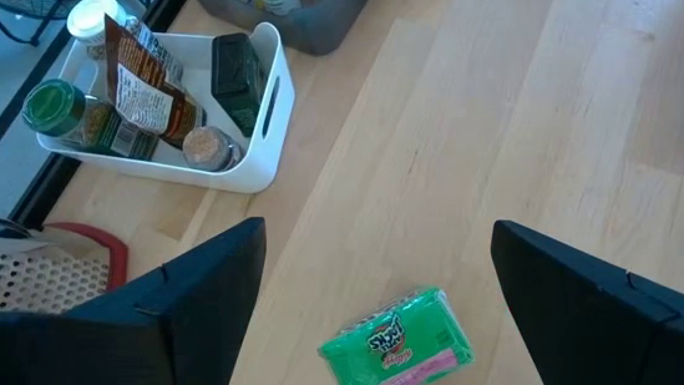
**Question:** Cropping in from just one edge, from which edge, bottom or top, would the green packet at (404, 346) survive longer than the green-capped jar at (66, 114)?
**Answer:** Top

**Question:** Making a two-panel strip of the green-capped jar at (66, 114) and the green packet at (404, 346) arranged as they are in the photo, which panel goes on the right, the green-capped jar at (66, 114) or the green packet at (404, 346)?
**Answer:** The green packet

**Question:** Suppose the picture is rotated 180 degrees. Which side of the gripper would the white cap at (85, 18) then be on, left or right?
**Answer:** Right

**Question:** Suppose two grippers wait at opposite side edges of the image. Which one, left or right, has the shorter reach to the green-capped jar at (66, 114)?
**Answer:** Left

**Question:** If a robot asked for the item further left, in the camera's view, chose wrongly, which did it take, the green packet at (404, 346) or the white cap at (85, 18)?
**Answer:** The green packet

